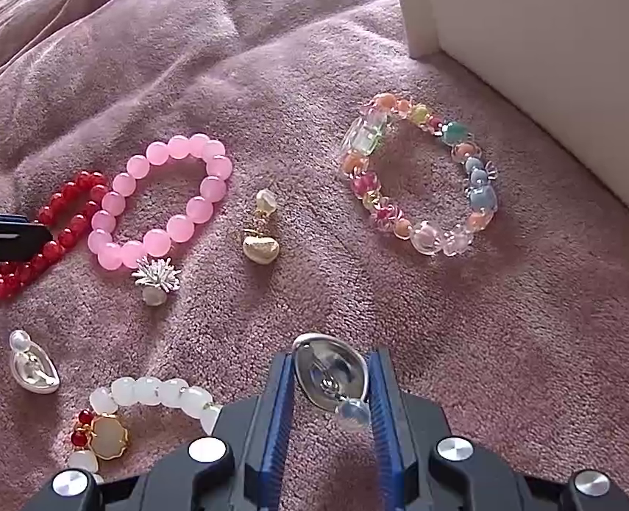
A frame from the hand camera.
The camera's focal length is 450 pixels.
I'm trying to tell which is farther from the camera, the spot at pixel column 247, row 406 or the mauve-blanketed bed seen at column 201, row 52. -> The farther one is the mauve-blanketed bed seen at column 201, row 52.
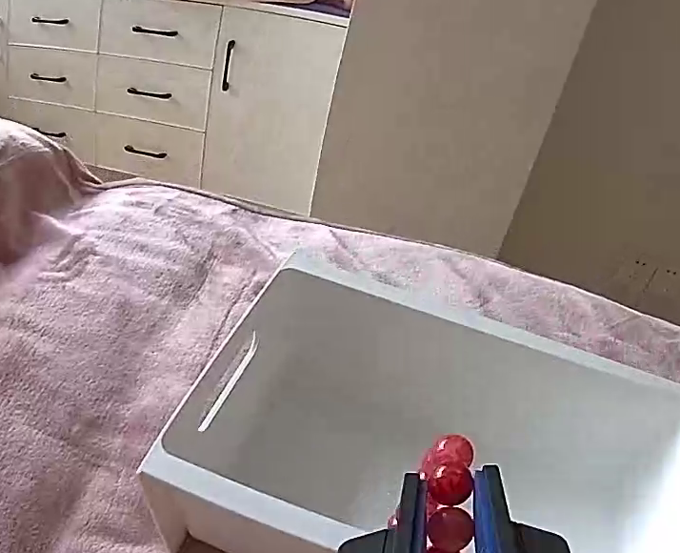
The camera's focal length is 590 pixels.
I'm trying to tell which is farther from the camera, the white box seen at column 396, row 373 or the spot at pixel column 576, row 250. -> The farther one is the spot at pixel column 576, row 250.
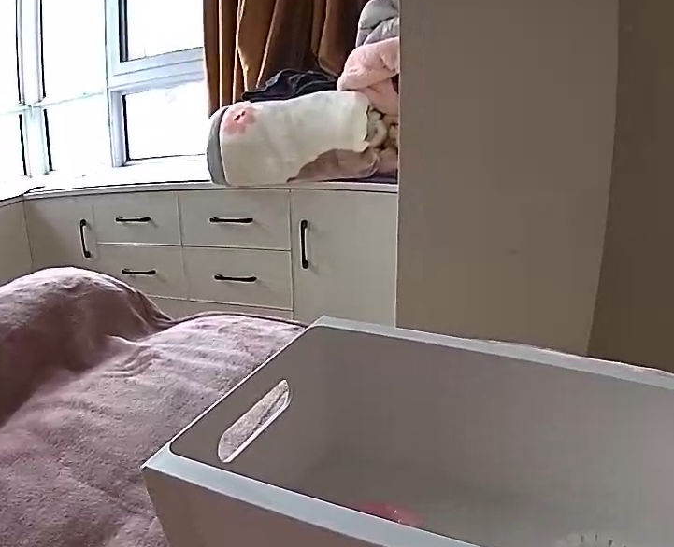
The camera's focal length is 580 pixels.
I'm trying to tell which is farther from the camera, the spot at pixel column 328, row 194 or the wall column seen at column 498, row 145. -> The farther one is the spot at pixel column 328, row 194.
